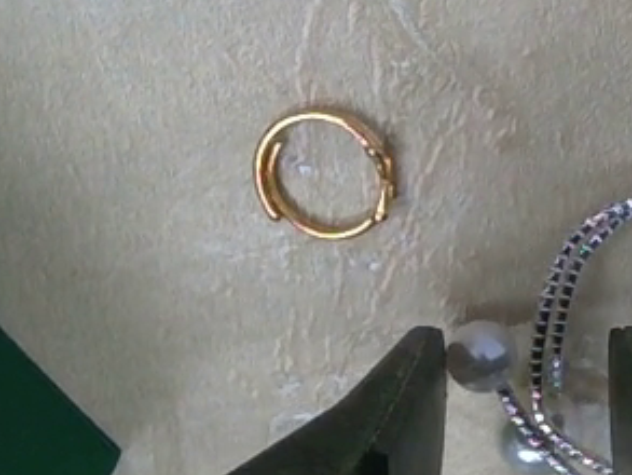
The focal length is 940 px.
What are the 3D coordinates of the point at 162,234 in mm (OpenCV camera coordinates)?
(-24, 0, 162)

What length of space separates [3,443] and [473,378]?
0.255ft

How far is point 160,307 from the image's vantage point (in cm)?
16.9

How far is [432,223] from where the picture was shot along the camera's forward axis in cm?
15.0

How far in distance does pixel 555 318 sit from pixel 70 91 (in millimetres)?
83

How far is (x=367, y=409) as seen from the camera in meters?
0.108

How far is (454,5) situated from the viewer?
0.133 metres

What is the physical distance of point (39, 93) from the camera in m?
0.155

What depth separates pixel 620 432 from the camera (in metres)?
0.124

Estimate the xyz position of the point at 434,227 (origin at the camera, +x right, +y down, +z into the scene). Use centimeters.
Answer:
(1.9, -0.2, 15.0)

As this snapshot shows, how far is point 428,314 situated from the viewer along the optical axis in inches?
6.22

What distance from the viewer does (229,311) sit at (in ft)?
0.547

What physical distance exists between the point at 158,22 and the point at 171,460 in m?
0.084

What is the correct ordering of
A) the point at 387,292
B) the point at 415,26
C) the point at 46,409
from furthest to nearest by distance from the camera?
the point at 46,409
the point at 387,292
the point at 415,26

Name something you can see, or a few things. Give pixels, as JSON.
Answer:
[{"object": "small gold ring", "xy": [326, 175]}]

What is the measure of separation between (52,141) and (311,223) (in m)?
0.042

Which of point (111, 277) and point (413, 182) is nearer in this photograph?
point (413, 182)

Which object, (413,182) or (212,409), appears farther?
(212,409)
